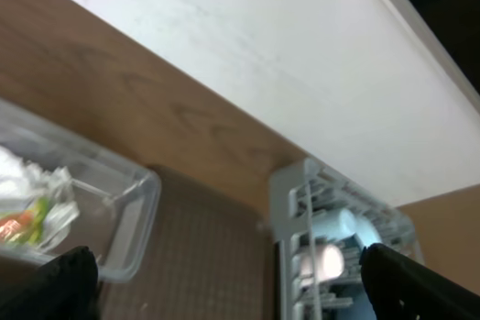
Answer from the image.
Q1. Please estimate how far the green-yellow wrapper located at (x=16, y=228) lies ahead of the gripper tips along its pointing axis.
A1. 169 mm from the fingertips.

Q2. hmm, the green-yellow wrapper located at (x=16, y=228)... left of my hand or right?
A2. Left.

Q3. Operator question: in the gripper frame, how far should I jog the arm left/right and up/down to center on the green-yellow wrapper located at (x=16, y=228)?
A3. Move the gripper 218 mm left and 130 mm down.

